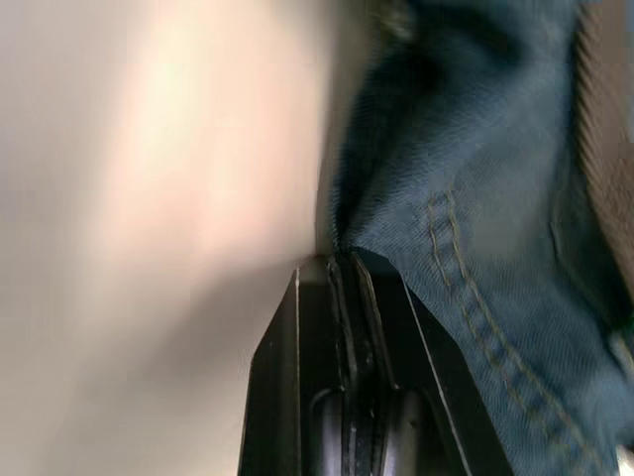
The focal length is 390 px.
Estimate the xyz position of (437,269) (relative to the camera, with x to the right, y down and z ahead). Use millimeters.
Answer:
(32, 10, 105)

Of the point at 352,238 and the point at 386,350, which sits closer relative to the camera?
the point at 386,350

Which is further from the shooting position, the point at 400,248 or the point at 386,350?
the point at 400,248

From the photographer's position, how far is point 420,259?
0.10m

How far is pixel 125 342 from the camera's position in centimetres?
7.4

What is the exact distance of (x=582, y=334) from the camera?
12.7 centimetres

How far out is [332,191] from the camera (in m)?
0.09

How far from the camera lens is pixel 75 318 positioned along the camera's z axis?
7.0 centimetres

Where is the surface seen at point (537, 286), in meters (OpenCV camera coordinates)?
(0.073, 0.018, 0.128)

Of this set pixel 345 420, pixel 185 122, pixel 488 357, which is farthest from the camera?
pixel 488 357

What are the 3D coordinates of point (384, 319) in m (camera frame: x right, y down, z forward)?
(0.011, 0.015, 0.065)

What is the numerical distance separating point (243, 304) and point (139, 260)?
0.02 meters

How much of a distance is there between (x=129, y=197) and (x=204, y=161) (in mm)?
16

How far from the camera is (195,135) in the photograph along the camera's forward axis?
8.0cm

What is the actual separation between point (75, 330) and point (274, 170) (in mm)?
51

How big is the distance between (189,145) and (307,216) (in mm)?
31

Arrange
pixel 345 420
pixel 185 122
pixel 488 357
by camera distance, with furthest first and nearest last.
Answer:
pixel 488 357 → pixel 185 122 → pixel 345 420

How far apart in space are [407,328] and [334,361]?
0.01 meters

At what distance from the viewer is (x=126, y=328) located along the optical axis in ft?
0.24

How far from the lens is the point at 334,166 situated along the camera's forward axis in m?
0.09

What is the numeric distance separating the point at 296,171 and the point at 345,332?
4.2 centimetres

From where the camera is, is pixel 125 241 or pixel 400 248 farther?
pixel 400 248

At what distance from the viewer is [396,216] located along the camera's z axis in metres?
0.09
